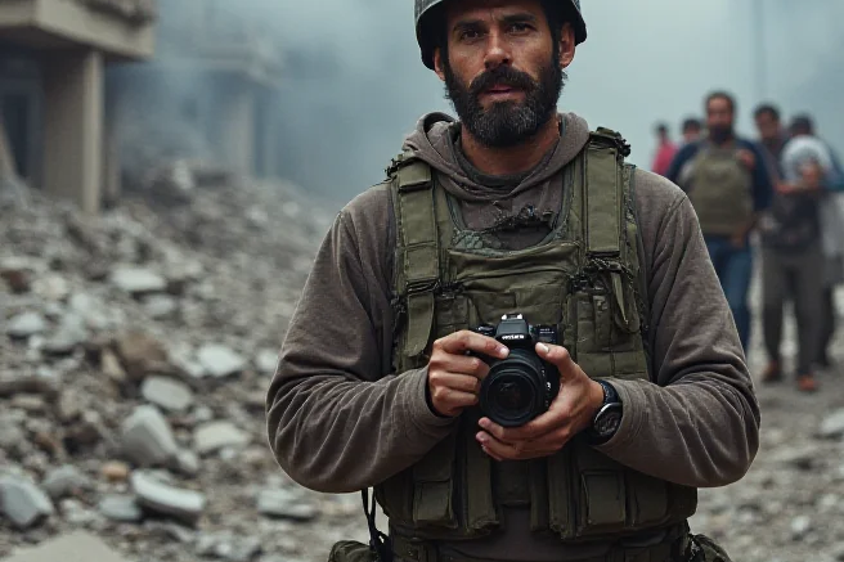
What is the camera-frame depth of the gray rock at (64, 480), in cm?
502.7
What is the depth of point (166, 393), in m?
6.69
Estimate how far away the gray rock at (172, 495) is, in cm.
518.0
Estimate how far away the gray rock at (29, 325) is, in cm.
693.4
